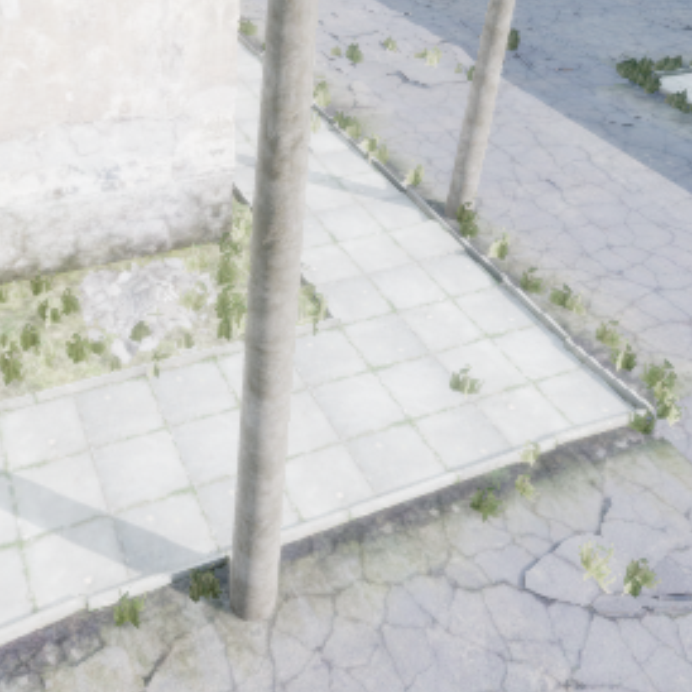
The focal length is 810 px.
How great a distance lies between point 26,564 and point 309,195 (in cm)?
856

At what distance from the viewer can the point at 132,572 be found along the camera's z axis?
904 centimetres

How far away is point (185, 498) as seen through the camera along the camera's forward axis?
386 inches

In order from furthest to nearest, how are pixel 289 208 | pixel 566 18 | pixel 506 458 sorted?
pixel 566 18 > pixel 506 458 > pixel 289 208

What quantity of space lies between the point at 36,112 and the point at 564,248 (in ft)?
30.3

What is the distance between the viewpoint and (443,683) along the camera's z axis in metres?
8.69

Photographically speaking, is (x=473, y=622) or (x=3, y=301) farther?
(x=3, y=301)

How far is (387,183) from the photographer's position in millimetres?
15819

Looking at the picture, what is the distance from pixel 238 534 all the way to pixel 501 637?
2.99 m

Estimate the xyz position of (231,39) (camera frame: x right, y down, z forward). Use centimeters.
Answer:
(-172, -459, 1135)

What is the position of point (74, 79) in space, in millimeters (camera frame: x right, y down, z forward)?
(-3843, -3758, 10603)

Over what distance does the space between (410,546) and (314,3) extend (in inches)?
262

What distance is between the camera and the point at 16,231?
11.7 meters

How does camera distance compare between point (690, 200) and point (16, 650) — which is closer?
point (16, 650)

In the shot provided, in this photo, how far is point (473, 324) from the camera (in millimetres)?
12823

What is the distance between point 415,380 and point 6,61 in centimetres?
714

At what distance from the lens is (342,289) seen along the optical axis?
13110 millimetres

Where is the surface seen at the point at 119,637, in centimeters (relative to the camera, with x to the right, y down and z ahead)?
(-230, 281, 852)

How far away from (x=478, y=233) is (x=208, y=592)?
8348 mm

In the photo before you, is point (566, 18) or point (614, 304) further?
point (566, 18)

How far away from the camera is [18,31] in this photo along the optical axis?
32.2 ft

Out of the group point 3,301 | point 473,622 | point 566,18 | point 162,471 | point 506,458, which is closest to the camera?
point 473,622

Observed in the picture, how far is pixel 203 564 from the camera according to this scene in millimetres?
9069
